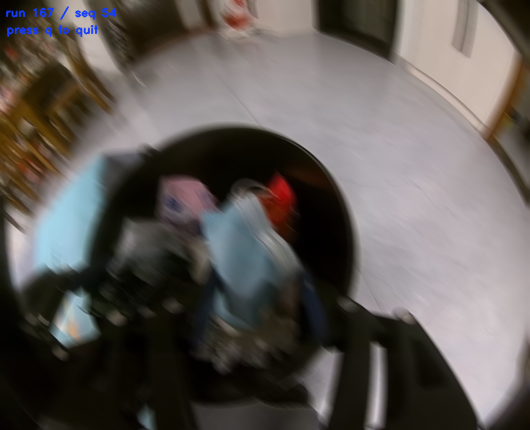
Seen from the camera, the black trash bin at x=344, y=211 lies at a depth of 5.0 inches.
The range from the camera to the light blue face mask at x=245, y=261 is 4.8 inches.
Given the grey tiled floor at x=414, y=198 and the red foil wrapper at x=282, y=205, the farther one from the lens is the grey tiled floor.
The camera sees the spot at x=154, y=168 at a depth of 7.0 inches.
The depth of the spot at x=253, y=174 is 8.3 inches.
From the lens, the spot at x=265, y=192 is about 8.3 inches away.
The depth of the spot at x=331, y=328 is 2.7 inches.
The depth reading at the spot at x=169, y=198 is 7.6 inches.
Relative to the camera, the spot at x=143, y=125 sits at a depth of 34.5 inches.
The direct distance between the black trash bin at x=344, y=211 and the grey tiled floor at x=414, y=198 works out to 22.1 inches.
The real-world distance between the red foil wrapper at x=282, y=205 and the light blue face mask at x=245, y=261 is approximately 3.7 inches.
